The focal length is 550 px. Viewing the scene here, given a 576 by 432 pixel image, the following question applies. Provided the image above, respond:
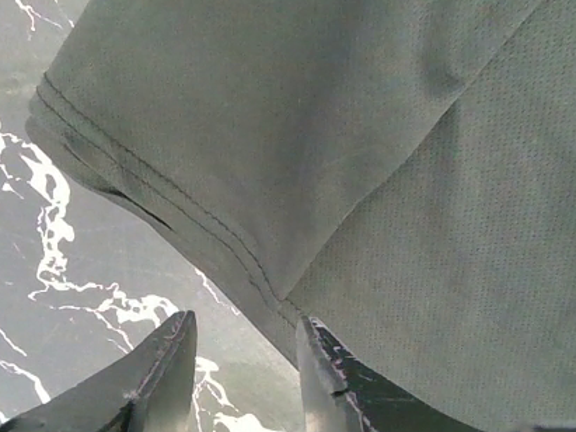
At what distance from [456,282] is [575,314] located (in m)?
0.040

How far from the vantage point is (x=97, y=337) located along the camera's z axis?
245 mm

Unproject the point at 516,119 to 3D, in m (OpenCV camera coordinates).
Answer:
(0.069, -0.029, 0.173)

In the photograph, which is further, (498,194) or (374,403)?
(498,194)

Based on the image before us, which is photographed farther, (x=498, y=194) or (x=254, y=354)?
(x=254, y=354)

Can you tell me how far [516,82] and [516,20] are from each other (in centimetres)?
1.7

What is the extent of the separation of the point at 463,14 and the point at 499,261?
79mm

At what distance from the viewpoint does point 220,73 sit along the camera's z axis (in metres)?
0.191

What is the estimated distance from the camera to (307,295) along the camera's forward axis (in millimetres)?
211

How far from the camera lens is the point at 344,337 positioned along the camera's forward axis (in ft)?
0.697

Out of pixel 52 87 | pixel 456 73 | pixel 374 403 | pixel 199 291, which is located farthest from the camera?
pixel 199 291

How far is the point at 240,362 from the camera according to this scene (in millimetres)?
229

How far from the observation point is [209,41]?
0.188m

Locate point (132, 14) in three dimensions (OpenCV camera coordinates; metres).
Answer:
(-0.054, -0.070, 0.191)

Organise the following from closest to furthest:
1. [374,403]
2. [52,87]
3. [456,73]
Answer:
[374,403] < [456,73] < [52,87]

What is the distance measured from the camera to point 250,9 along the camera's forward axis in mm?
181

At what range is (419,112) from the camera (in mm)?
179

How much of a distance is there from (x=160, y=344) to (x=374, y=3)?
12.1 cm

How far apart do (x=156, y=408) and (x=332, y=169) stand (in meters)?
0.118

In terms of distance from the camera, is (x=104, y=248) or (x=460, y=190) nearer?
(x=460, y=190)

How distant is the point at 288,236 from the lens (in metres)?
0.203

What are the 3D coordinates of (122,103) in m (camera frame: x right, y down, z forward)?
(-0.061, -0.042, 0.202)

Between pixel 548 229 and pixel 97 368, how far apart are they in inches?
7.91
